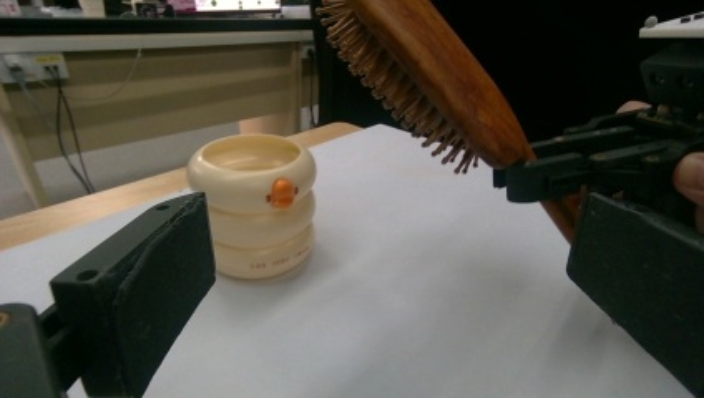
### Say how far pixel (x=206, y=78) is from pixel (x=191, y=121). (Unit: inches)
7.9in.

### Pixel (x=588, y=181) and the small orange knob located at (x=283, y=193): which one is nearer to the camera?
Pixel (x=588, y=181).

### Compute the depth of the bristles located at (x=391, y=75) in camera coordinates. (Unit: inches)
7.1in.

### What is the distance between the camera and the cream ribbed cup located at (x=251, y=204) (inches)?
10.2in.

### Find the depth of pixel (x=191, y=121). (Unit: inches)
62.8in.

